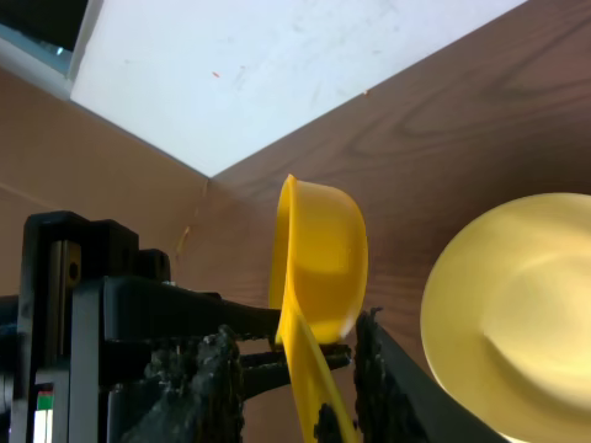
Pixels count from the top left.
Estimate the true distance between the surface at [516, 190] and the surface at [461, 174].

0.059 metres.

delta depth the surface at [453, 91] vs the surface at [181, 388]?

0.353 metres.

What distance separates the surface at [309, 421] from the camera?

0.084 metres.

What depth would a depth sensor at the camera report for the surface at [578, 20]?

0.344 metres.

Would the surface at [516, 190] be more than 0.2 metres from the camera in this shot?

Yes.

